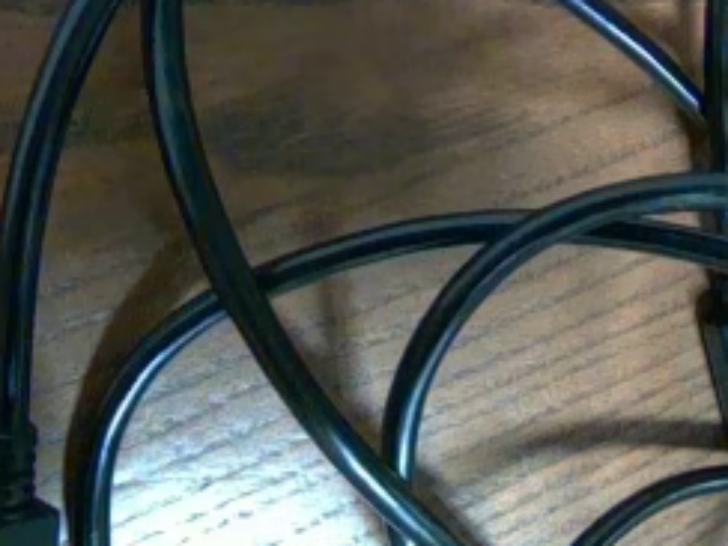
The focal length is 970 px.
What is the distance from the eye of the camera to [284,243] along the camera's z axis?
0.132 m

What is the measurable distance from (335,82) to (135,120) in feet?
0.084

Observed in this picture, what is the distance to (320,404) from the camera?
12.4 centimetres

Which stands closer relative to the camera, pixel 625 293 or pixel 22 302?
pixel 22 302

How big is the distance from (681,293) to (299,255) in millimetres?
66

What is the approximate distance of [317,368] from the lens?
135 mm

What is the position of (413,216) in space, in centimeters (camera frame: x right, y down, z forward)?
(0.7, -0.8, 13.8)

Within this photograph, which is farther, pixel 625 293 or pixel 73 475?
pixel 625 293

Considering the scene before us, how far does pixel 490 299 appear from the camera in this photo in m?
0.143

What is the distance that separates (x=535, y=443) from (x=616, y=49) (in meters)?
0.062

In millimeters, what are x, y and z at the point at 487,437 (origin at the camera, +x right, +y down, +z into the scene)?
(19, 25, 144)

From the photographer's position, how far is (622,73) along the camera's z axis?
14.7 centimetres

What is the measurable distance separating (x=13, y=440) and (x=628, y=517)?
0.087m

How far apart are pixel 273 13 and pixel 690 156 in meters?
0.069

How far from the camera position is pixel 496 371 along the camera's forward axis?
0.144 metres

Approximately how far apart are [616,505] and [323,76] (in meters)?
0.081

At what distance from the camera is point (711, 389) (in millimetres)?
158

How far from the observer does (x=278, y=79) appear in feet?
0.427

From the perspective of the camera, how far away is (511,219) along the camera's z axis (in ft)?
0.444

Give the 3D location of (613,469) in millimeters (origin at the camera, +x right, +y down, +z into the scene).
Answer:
(41, 32, 153)
